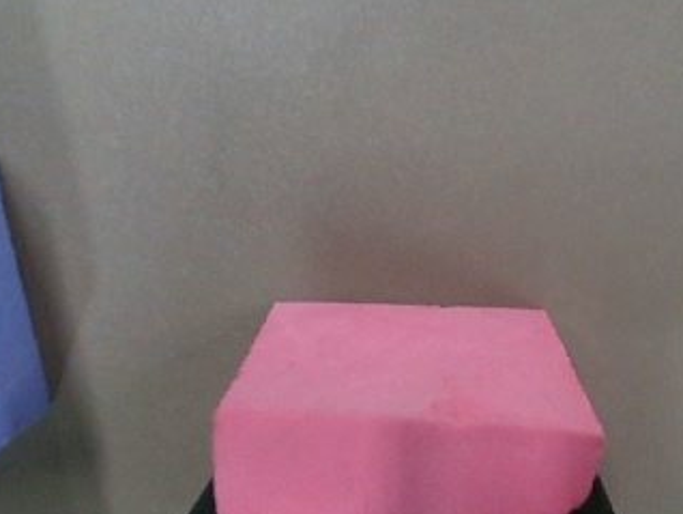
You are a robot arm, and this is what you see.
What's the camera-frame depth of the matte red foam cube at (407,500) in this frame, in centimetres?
12.7 centimetres
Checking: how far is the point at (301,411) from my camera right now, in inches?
4.9 inches
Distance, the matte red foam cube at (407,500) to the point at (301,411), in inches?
0.8 inches
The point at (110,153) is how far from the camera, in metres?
0.185 metres
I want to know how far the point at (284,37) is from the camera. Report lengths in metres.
0.175 metres
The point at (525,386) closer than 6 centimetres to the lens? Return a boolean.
False
